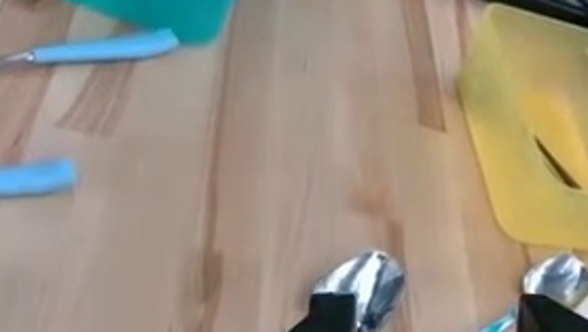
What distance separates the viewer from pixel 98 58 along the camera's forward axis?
440mm

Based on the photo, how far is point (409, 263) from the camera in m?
0.410

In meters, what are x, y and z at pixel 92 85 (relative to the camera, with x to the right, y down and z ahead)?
(-0.117, -0.047, 0.430)

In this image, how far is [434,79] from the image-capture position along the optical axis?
1.788ft

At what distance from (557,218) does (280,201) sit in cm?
17.8

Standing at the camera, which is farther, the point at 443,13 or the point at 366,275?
the point at 443,13

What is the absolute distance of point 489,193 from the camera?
1.554ft

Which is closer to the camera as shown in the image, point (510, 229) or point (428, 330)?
point (428, 330)

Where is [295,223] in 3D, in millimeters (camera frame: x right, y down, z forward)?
(2, 34, 406)

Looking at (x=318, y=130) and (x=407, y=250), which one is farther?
(x=318, y=130)

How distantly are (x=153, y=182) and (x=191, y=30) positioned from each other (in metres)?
0.126

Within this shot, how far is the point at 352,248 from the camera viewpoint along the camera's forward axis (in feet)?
1.328

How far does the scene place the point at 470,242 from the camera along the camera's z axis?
43.7 centimetres

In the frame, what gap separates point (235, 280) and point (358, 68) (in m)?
0.220

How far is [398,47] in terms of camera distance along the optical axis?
0.558 m

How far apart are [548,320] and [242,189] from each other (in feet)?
1.074

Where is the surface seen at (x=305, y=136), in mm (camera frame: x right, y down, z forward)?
(9, -19, 456)

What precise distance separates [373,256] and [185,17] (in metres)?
0.204

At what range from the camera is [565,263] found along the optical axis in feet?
1.379

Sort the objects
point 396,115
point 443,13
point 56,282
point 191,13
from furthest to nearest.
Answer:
1. point 443,13
2. point 396,115
3. point 191,13
4. point 56,282

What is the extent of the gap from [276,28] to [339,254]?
20.0 centimetres

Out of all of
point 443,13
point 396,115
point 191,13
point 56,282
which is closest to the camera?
point 56,282

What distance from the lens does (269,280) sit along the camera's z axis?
1.229ft
